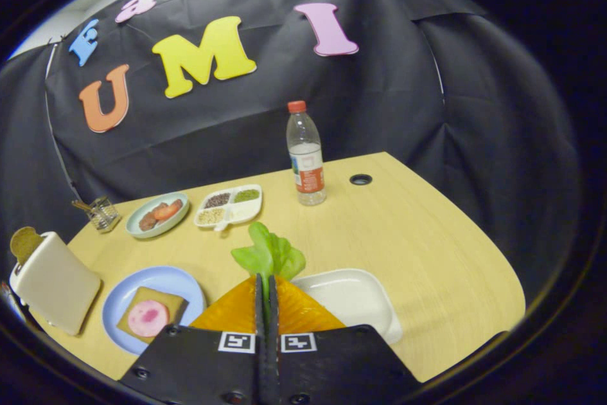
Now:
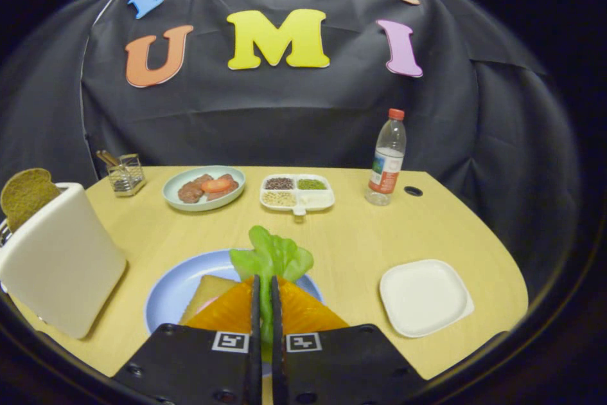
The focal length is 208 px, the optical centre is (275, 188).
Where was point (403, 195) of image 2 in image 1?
[346, 186]
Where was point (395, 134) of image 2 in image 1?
[301, 128]
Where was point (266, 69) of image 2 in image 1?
[199, 89]
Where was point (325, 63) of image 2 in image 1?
[252, 67]
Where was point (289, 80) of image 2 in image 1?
[223, 94]
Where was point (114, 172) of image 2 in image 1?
[95, 213]
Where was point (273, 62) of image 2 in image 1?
[203, 80]
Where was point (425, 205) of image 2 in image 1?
[371, 194]
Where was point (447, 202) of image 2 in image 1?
[403, 184]
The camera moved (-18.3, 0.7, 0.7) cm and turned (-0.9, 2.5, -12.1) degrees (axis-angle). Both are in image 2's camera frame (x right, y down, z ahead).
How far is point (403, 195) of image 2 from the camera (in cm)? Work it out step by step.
Same point in image 1: (346, 186)
Lens distortion: too large to triangulate
Depth by eye ~ 47.1 cm
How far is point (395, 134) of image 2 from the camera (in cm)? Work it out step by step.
Same point in image 1: (301, 128)
Lens distortion: too large to triangulate
Depth by eye ~ 34.9 cm
